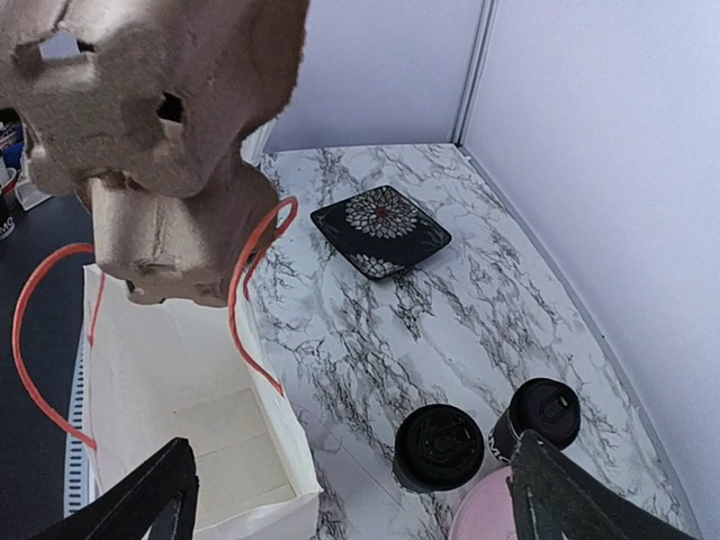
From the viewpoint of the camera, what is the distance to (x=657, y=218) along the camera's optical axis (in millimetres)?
462

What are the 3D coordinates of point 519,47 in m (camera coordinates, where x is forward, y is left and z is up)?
(0.702, -0.369, 0.481)

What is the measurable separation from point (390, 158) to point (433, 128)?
0.207m

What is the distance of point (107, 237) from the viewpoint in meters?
0.141

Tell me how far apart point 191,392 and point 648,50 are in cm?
81.7

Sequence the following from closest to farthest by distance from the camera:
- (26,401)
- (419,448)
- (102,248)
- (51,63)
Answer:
(51,63), (102,248), (419,448), (26,401)

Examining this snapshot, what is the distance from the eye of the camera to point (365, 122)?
3.058ft

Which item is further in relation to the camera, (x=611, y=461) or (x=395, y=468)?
(x=611, y=461)

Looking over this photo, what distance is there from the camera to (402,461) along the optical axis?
12.88 inches

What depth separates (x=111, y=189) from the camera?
0.139m

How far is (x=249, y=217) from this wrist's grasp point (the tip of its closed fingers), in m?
0.112

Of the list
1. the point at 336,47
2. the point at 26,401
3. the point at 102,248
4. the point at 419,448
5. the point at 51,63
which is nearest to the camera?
the point at 51,63

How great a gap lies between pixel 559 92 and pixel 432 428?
0.650 metres

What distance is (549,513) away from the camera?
0.238ft

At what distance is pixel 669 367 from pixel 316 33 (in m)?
0.916

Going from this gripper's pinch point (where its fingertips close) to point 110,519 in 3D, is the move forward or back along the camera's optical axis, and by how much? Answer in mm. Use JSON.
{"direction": "back", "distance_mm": 40}

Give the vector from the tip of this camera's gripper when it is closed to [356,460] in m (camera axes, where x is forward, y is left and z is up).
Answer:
(0.332, -0.005, -0.179)

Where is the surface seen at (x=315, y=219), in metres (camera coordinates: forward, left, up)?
(0.677, 0.062, 0.083)

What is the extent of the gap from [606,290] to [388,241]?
1.335ft

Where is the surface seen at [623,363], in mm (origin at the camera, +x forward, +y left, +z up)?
(538, -469, -165)

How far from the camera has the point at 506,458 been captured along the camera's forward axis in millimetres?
400

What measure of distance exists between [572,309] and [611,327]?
8.3 cm

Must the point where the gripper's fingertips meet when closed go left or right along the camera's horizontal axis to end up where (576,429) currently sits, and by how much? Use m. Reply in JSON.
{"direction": "right", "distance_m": 0.241}

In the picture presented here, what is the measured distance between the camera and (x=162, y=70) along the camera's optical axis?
0.216 ft

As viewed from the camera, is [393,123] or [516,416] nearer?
[516,416]

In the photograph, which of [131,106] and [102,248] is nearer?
[131,106]

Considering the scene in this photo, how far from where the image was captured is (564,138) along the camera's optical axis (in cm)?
63.8
